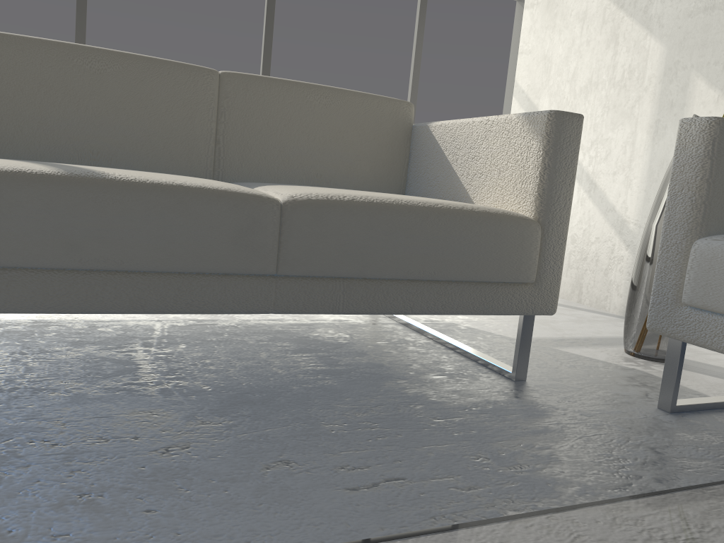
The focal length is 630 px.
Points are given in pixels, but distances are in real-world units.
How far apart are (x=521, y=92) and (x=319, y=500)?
8.59 feet

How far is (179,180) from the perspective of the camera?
1.03m

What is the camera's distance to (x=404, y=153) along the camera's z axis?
72.0 inches

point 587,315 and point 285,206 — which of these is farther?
point 587,315

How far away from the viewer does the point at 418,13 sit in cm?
389

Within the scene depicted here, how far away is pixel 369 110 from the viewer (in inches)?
69.1

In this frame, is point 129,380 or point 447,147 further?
point 447,147

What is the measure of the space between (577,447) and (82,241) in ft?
2.81

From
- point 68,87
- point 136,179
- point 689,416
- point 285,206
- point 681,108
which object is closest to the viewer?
point 136,179

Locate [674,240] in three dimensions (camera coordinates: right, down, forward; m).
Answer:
(0.62, -0.06, 1.25)

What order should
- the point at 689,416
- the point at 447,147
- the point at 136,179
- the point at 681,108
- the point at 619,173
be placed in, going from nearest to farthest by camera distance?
the point at 136,179 → the point at 689,416 → the point at 447,147 → the point at 681,108 → the point at 619,173

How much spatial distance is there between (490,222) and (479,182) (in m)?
0.29

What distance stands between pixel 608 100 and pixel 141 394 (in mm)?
2161

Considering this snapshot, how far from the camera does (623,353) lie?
5.79 ft

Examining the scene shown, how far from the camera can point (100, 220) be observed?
955 mm

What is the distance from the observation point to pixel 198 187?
3.37 ft

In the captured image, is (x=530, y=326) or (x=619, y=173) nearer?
(x=530, y=326)

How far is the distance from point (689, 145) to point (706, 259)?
0.23 m

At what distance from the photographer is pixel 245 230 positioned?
105cm

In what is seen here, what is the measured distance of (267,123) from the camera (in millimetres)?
1645

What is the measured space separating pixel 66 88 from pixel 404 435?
1.10 meters

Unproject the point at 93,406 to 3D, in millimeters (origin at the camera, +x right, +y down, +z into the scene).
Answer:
(-433, 218, 1012)

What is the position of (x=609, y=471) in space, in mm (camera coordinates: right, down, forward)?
(376, 305, 955)
